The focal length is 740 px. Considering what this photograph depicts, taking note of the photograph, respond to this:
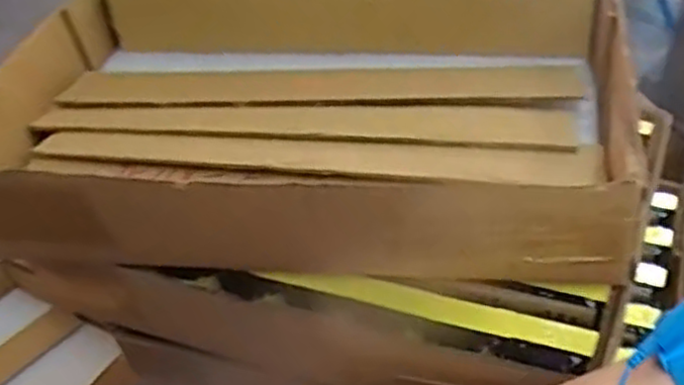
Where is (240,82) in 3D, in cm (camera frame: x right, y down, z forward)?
(-6.3, -6.9, 50.5)

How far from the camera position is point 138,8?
0.56 metres

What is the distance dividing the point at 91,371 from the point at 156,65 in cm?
51.4

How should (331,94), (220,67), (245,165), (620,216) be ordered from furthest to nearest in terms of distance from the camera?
(220,67)
(331,94)
(245,165)
(620,216)

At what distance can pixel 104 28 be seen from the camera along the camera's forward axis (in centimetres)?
57.8

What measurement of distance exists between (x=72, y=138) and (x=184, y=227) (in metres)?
0.13

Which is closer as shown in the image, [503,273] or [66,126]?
[503,273]

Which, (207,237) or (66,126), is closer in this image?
(207,237)

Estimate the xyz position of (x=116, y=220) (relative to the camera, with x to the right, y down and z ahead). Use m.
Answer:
(-0.112, 0.016, 0.392)

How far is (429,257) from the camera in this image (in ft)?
1.27

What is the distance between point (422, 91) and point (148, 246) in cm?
19.3

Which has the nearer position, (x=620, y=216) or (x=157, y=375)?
(x=620, y=216)

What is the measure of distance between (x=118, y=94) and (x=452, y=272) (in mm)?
250

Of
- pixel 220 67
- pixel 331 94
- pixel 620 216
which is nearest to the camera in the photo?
pixel 620 216

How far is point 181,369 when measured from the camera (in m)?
0.51

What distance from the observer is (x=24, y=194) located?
38.8cm

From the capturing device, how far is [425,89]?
479 millimetres

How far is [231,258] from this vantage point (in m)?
0.41

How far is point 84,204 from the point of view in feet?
1.26

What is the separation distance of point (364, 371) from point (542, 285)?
0.11m

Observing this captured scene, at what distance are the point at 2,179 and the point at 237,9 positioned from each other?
0.25 meters

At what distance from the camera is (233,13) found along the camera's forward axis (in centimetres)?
58.1

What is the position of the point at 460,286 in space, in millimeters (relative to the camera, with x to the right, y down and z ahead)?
(64, 51, 391)
